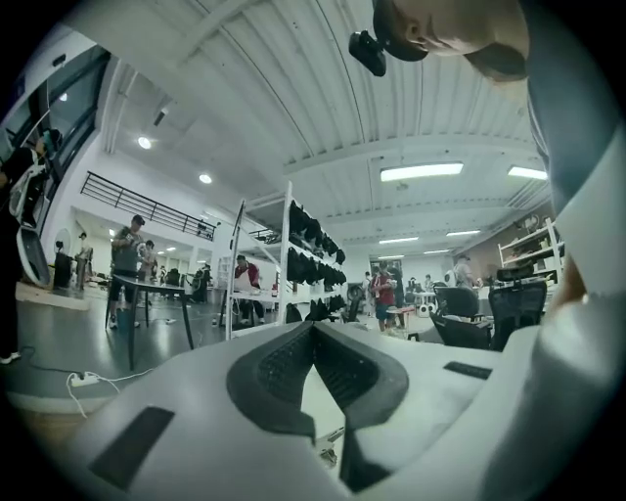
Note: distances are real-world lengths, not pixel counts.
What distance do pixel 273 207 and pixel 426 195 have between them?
10.460 feet

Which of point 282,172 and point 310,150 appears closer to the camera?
point 310,150

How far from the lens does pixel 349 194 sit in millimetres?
2862

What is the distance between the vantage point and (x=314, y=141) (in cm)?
171.7

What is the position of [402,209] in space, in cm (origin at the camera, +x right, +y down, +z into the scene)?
(212.9, -94.6, 313.3)

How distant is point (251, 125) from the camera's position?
56.32 inches

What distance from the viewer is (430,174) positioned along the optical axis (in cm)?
159.9

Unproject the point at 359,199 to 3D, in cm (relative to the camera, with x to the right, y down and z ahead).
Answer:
(100.4, -108.8, 300.5)

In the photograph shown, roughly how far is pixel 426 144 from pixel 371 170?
961 mm

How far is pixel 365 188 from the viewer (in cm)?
264.7

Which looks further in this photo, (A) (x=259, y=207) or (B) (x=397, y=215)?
(B) (x=397, y=215)

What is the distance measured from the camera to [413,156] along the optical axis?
1.730 metres

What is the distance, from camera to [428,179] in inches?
85.30

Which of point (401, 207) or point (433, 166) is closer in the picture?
point (433, 166)

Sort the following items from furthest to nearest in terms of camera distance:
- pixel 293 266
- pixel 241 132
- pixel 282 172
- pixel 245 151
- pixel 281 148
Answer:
pixel 282 172 → pixel 281 148 → pixel 245 151 → pixel 241 132 → pixel 293 266

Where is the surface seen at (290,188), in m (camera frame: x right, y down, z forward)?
(-0.199, -0.538, 1.231)

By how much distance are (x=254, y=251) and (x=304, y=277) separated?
0.576 m

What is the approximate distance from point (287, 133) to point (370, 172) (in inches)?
57.16

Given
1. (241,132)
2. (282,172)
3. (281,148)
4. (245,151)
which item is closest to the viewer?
(241,132)

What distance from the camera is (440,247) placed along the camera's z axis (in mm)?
4097

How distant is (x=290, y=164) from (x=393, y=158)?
5.154 feet

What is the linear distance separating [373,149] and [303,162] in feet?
3.246

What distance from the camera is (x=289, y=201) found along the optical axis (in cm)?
119.2
